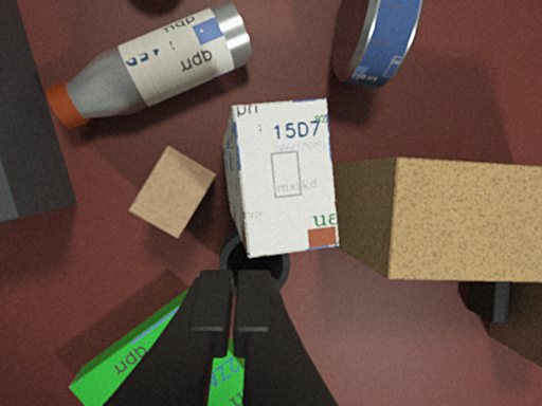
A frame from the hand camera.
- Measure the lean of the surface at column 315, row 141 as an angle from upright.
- 90°.
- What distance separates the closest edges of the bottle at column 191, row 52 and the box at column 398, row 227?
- 3.7 in.
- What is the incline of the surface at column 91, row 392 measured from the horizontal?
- 0°.
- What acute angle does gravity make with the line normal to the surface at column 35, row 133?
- 90°.
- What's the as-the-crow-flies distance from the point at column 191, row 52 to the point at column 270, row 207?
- 6.7 in.
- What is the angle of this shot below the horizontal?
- 81°.
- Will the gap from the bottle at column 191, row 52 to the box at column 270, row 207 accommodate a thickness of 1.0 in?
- Yes.
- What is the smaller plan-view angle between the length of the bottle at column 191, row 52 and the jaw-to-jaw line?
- 26°.
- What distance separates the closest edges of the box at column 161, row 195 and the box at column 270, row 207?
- 0.3 in.
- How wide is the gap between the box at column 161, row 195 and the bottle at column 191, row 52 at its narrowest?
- 1.4 in.
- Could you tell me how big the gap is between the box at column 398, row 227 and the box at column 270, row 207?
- 1.6 in.
